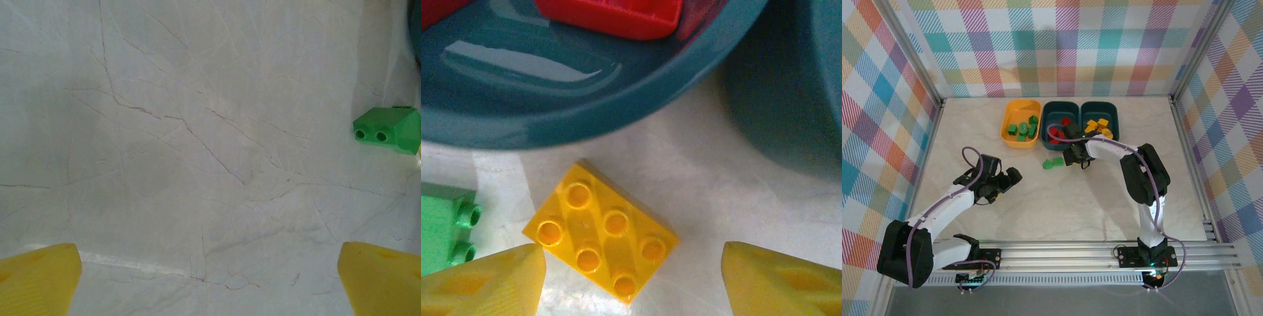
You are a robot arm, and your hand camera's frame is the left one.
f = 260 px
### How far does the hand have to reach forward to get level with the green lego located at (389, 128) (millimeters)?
approximately 105 millimeters

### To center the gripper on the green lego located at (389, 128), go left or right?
right

